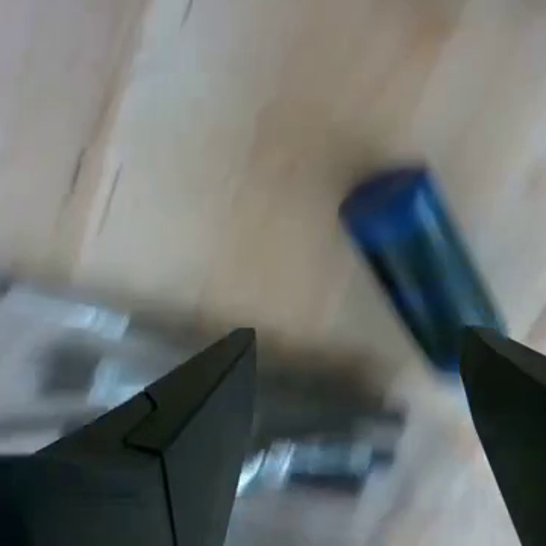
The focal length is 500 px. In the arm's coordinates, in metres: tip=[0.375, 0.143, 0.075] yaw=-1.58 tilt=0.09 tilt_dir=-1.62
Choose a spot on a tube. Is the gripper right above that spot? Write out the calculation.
Tube: at (420, 288)
Going straight down, the gripper lands at: (333, 243)
Offset right in the picture ≈ 0.026 m
Offset up in the picture ≈ -0.007 m
Picture right, in the arm's axes = (cos(yaw), sin(yaw)) = (cos(-1.58), sin(-1.58)) = (-0.009, -1.000)
Picture up, in the arm's axes = (-sin(yaw), cos(yaw)) = (1.000, -0.009)
Move = offset right × picture right + offset up × picture up = 0.026 × (-0.009, -1.000) + (-0.007) × (1.000, -0.009) = (-0.007, -0.026) m
New position = tip + move = (0.375, 0.143) + (-0.007, -0.026) = (0.368, 0.117) m
Length of the move = √((-0.007)² + (-0.026)²) = 0.027 m
Lined up (within 0.02 m)? 0.027 ≥ 0.02, so no
